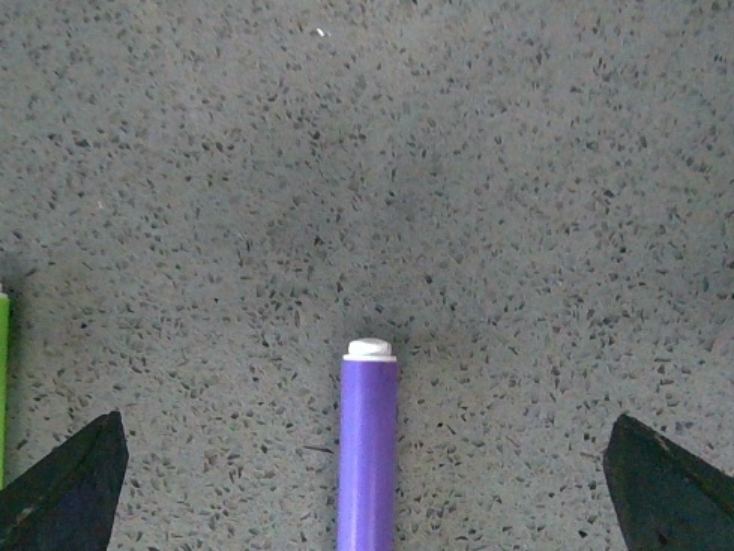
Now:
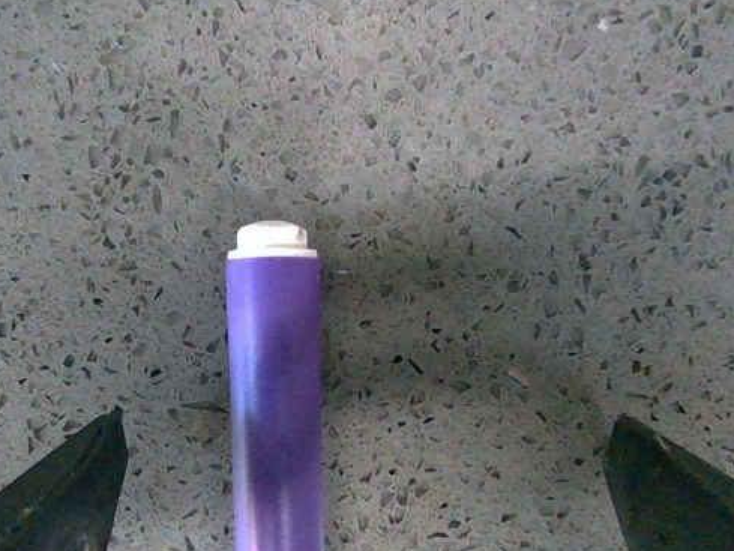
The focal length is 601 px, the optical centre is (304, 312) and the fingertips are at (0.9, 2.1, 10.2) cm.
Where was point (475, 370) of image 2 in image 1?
[488, 434]
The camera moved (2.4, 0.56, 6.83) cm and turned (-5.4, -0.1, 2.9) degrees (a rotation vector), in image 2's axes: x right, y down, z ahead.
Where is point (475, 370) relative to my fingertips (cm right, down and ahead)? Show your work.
Same point in image 1: (488, 434)
Lens distortion: small
With the camera's turn undone = (488, 434) rotated by (5.4, 0.1, -2.9) degrees = (491, 367)
Shift in x = 491 - 475 = 16 px
Pixels from centre = 491 - 304 = 187 px
Depth = (focal length × move right - pixels from centre × move ahead) / shift = (601 × 2.4 - 187 × 6.83) / 16 = (1442.4 - 1277.21) / 16 = 165.19 / 16 = 10.3 cm
Right of the camera = (x - centre x) × depth / focal length = (475 - 304) × 10.3 / 601 = 2.9 cm
Down from the camera = (y - centre y) × depth / focal length = (370 - 312) × 10.3 / 601 = 1.0 cm
Offset = (right, down, depth) - fingertips = (2.9, 1.0, 10.3) - (0.9, 2.1, 10.2) = (2.0, -1.1, 0.1) cm
Would the fingertips close on that exact spot? maybe
